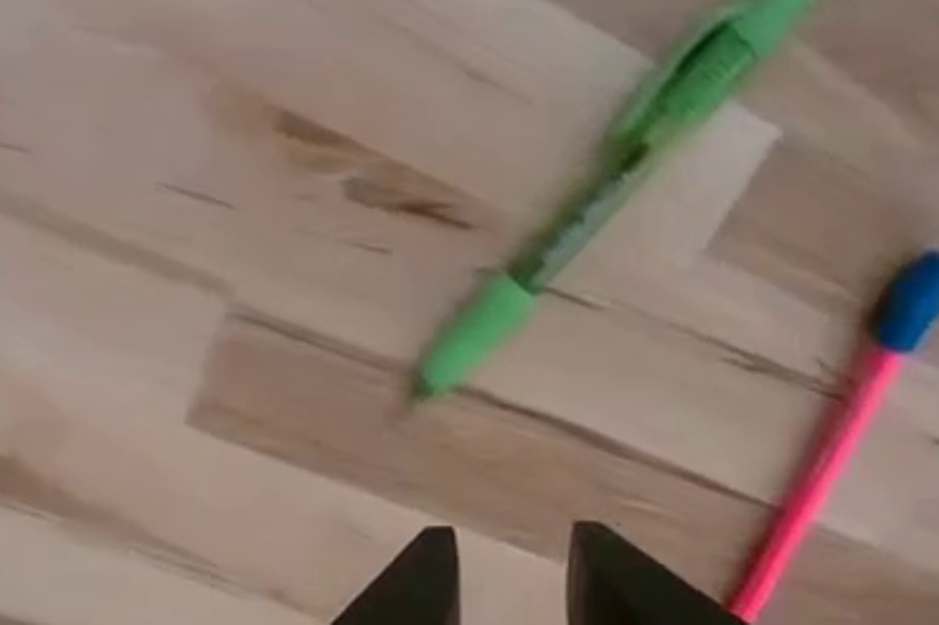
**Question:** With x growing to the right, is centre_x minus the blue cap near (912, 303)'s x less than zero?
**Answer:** yes

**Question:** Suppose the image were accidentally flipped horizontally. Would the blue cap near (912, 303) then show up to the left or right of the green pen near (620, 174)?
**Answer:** left

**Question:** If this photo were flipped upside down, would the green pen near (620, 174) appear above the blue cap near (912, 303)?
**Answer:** no

